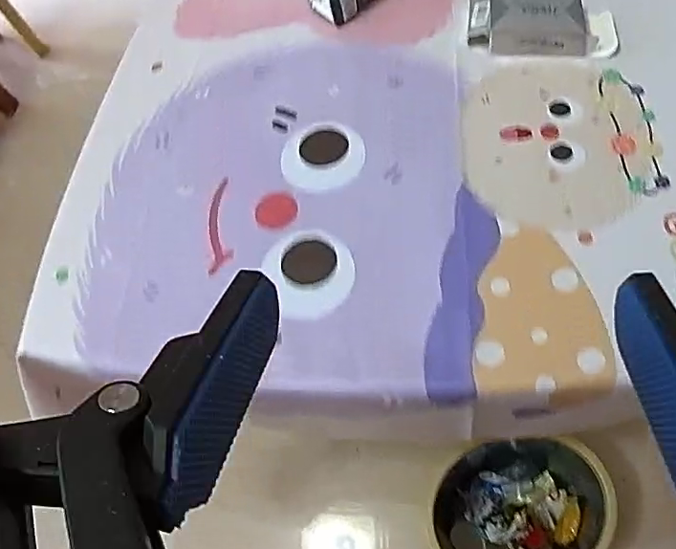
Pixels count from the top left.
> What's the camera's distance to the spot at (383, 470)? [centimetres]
It's roughly 101 cm from the lens.
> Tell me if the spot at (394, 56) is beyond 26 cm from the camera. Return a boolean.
True
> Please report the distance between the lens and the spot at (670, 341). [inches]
Roughly 4 in.
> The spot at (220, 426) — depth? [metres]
Estimated at 0.10 m.
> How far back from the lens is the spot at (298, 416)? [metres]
Roughly 0.44 m from the viewpoint.
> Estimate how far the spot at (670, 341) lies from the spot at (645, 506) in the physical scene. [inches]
Roughly 39 in in a straight line.
